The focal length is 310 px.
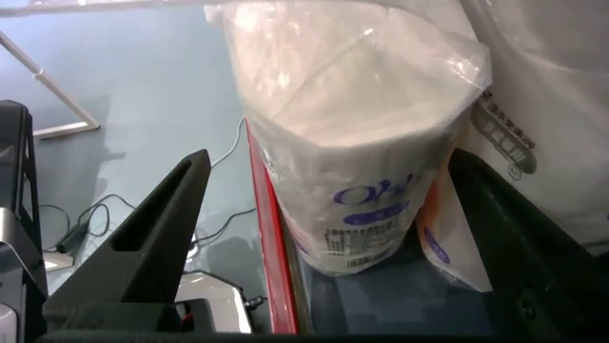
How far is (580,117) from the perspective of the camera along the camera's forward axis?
7.5 cm

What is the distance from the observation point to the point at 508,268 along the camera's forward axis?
0.273 feet

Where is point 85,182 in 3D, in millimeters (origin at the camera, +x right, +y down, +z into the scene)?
(-936, 51, 1314)

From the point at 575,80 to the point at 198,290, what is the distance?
0.956 metres

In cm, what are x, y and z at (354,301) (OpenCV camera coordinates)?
(3.2, 8.4, 19.9)

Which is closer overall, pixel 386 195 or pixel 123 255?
pixel 123 255

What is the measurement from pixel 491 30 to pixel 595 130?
3.8 cm

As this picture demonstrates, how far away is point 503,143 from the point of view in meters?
0.101

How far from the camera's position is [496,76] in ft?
0.313

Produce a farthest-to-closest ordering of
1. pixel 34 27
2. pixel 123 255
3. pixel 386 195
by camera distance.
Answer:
pixel 34 27 → pixel 386 195 → pixel 123 255

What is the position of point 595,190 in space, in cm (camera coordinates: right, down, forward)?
(7.7, 0.5, 8.2)

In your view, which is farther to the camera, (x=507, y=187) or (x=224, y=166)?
(x=224, y=166)

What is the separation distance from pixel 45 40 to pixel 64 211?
1.152 meters

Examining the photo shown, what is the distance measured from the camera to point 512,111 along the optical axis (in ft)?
0.308

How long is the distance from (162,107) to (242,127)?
0.417 m

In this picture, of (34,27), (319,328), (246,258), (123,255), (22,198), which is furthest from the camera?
(34,27)

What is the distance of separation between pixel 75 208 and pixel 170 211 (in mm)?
1491

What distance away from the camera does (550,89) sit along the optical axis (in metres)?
0.079

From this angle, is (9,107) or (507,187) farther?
(9,107)

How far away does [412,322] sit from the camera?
19.0cm

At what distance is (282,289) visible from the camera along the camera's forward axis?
21.3 cm

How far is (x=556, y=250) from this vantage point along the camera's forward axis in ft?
0.250

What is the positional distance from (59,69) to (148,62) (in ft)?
1.638
